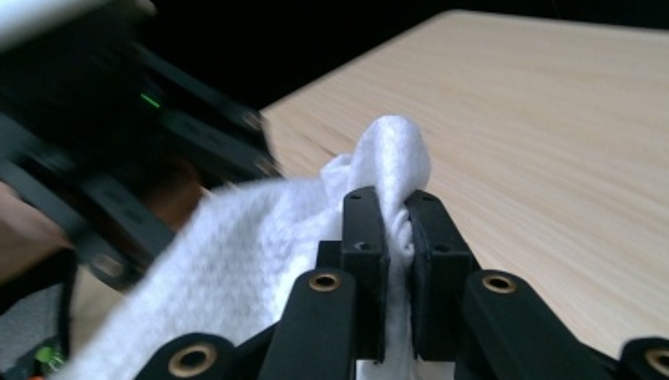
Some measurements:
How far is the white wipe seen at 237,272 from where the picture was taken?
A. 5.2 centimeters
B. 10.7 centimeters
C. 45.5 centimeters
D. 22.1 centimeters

B

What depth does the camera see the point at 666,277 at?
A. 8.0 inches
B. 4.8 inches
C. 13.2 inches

A

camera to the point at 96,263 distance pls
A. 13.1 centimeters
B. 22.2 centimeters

A

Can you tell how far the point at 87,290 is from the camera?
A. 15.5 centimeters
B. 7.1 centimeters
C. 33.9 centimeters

C

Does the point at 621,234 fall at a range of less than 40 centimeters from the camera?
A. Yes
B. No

A

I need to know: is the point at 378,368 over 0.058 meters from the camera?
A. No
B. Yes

B

